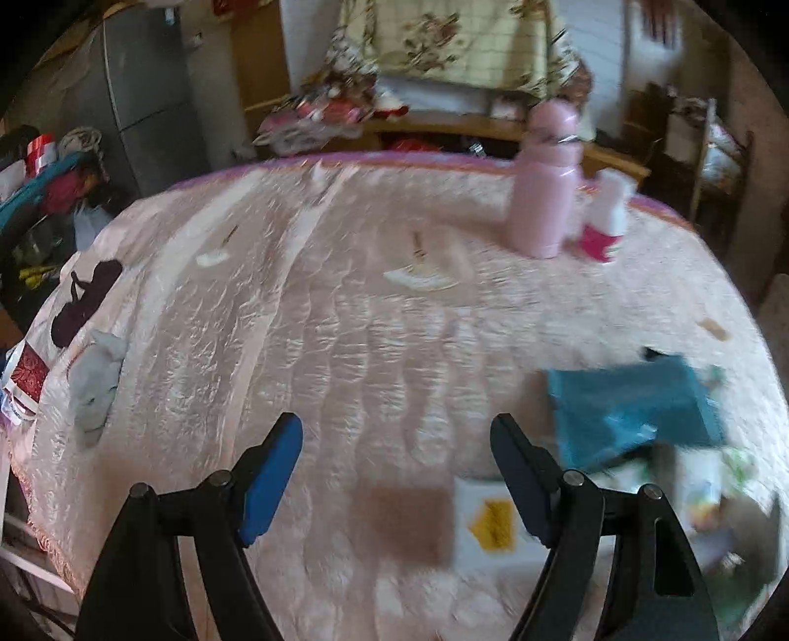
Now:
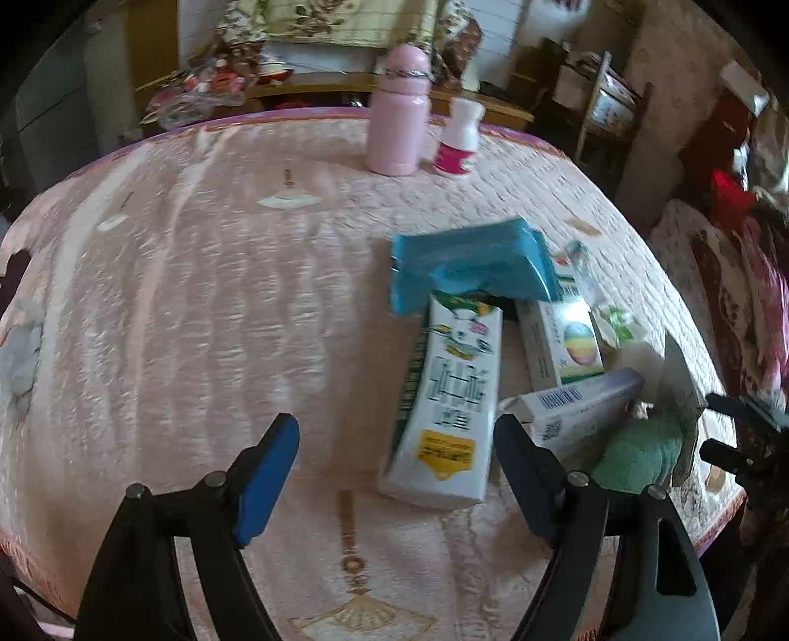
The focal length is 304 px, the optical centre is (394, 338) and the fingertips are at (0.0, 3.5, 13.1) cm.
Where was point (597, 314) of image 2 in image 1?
[721, 459]
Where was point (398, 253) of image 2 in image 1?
[558, 390]
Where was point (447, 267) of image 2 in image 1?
[613, 412]
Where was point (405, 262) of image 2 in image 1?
[567, 402]
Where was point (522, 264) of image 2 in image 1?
[688, 413]
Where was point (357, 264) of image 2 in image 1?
[499, 384]
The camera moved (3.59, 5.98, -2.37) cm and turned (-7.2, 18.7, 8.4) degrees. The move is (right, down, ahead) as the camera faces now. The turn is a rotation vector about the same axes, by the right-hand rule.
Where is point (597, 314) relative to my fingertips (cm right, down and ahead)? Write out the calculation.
Match in image 1: (721, 459)
Lens distortion: too large to triangulate
Depth by eye: about 21.8 cm
Right of the camera: about 17.5 cm
Down from the camera: about -2.1 cm
Offset = (right, down, depth) - fingertips = (17.5, -2.1, 21.8) - (0.0, 3.5, 13.1) = (17.5, -5.6, 8.7) cm
Would closing now pinch that exact spot? no
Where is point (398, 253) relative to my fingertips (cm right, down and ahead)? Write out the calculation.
Match in image 1: (558, 390)
Lens distortion: noticeable, but triangulation still works here
Without the rotation = (558, 390) rotated by (7.2, -18.7, -8.4) degrees = (447, 333)
Disparity in y = 333 - 253 = 80 px
Pixels from centre = 333 - 338 = -5 px
Depth = (focal length * move down - pixels from centre * move ahead) / disparity = (304 * 5.98 - (-5) * (-2.37)) / 80 = (1817.92 - 11.85) / 80 = 1806.07 / 80 = 22.6 cm
Right of the camera: about 0.3 cm
Down from the camera: about -6.5 cm
Offset = (right, down, depth) - fingertips = (0.3, -6.5, 22.6) - (0.0, 3.5, 13.1) = (0.3, -10.0, 9.5) cm
Would closing now pinch that exact spot? no
